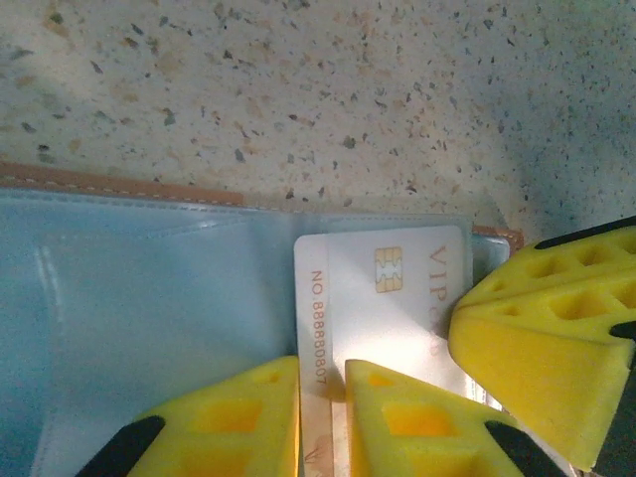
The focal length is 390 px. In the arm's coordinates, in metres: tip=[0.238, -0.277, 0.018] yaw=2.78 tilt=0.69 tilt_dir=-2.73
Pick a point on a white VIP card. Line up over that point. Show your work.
White VIP card: pixel (379, 292)
Spot straight below the gripper: (323, 380)
Gap right in the image ≈ 0.014 m
Gap up in the image ≈ 0.020 m
Image right, in the arm's axes = (cos(yaw), sin(yaw)) = (cos(2.78), sin(2.78)) = (-0.935, 0.354)
Image up, in the arm's axes = (-sin(yaw), cos(yaw)) = (-0.354, -0.935)
Move = gap right * image right + gap up * image up = 0.014 * (-0.935, 0.354) + 0.020 * (-0.354, -0.935) = (-0.020, -0.014) m
New position = tip + move = (0.238, -0.277) + (-0.020, -0.014) = (0.218, -0.291) m
Distance to move = sqrt((-0.020)^2 + (-0.014)^2) = 0.024 m
Lined up already (within 0.02 m)? 0.024 >= 0.02, so no
